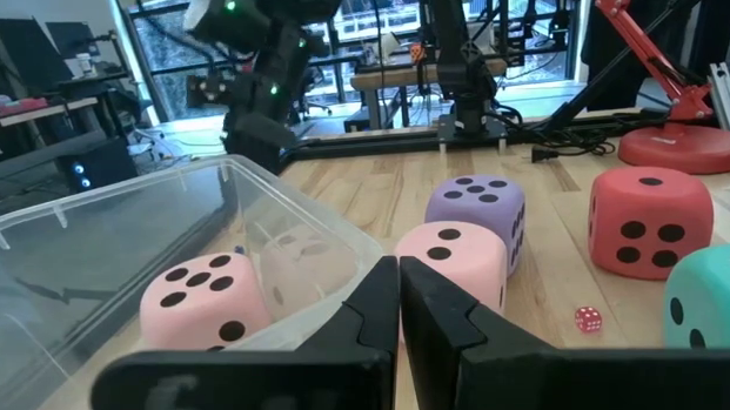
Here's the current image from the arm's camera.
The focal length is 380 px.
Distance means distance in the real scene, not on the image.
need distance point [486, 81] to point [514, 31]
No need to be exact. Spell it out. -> one hundred ninety-six centimetres
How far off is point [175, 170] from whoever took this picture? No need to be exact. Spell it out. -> thirty-one centimetres
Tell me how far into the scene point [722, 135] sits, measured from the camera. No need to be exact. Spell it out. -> fifty-two centimetres
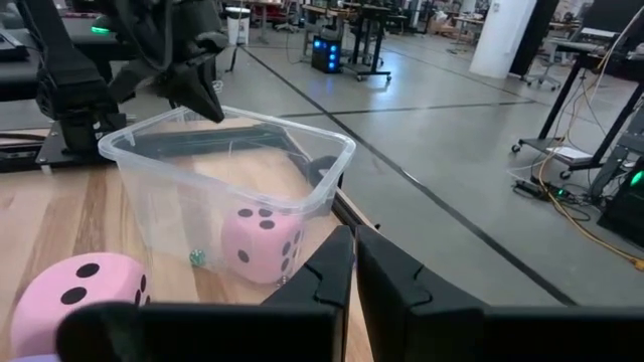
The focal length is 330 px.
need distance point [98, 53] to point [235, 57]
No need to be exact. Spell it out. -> four hundred fifty-two centimetres
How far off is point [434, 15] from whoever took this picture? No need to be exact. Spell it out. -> six hundred twenty-eight centimetres
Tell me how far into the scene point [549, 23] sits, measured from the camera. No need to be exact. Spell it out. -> five hundred fifteen centimetres
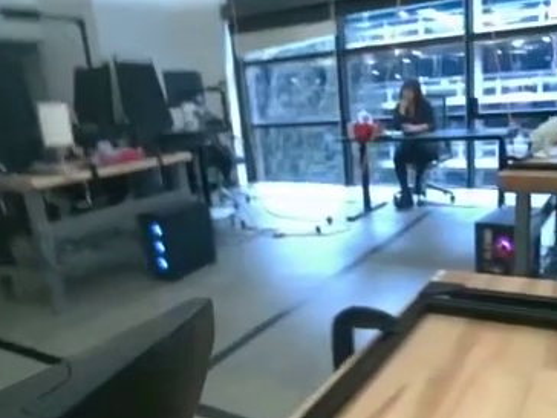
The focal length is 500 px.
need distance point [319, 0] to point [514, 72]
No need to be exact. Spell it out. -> two hundred twenty-four centimetres
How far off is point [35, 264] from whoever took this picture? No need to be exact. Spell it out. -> three hundred seventy-eight centimetres
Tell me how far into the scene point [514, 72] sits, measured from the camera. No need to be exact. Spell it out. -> four hundred forty-two centimetres
